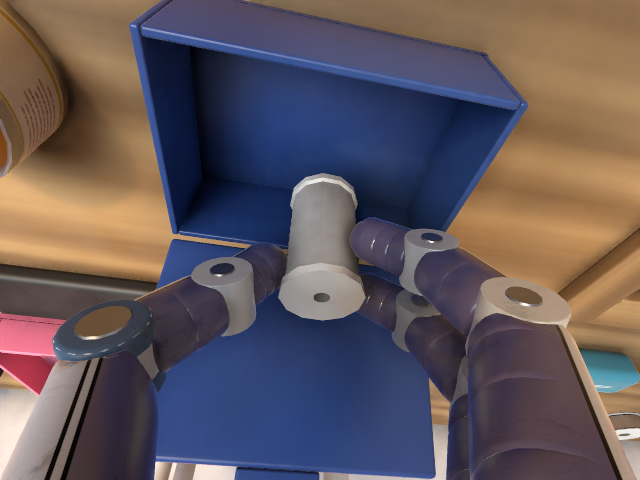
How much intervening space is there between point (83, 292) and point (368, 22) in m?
0.257

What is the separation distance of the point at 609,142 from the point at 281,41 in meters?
0.164

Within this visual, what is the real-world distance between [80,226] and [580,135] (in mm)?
287

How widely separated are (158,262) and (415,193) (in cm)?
18.3

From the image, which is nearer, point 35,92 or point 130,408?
point 130,408

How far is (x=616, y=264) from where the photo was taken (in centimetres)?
21.3

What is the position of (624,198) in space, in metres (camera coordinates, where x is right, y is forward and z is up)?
(0.170, 0.187, 0.023)

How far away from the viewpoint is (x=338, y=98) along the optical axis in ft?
0.483

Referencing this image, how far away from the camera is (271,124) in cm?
15.7

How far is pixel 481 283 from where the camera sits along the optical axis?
8.0 cm

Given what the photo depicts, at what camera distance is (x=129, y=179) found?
187mm

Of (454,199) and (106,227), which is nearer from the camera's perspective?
(454,199)

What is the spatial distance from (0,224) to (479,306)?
281mm

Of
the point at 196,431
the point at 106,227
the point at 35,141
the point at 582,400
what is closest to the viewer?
the point at 582,400

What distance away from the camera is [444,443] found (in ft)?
1.662

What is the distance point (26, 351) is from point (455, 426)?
31.7 cm

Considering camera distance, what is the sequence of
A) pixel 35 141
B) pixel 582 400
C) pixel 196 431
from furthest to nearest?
pixel 35 141 > pixel 196 431 > pixel 582 400

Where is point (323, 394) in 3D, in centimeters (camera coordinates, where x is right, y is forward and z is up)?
(0.1, 13.3, -6.1)

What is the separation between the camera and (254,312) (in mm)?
110

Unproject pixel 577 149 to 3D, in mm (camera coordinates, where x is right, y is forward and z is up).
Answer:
(127, 165, 45)

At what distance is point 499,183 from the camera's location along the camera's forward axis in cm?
18.2

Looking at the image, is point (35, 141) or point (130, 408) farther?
point (35, 141)

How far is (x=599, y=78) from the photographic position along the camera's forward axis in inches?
5.55
